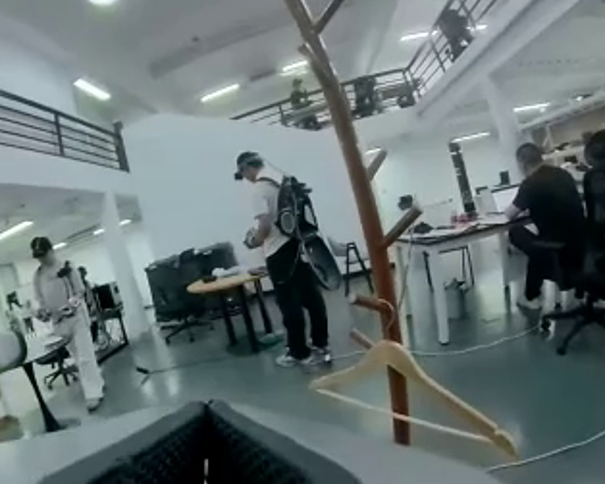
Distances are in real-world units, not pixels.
line length the spot at pixel (220, 126) to the spot at pixel (74, 394): 4.59 metres
the spot at pixel (220, 126) z-depth: 4.74 metres
real distance the spot at pixel (316, 349) to the spot at pixel (197, 78): 8.40 metres
which farther the spot at pixel (74, 394) or the spot at pixel (54, 157): the spot at pixel (54, 157)
more distant: the spot at pixel (197, 78) or the spot at pixel (316, 349): the spot at pixel (197, 78)
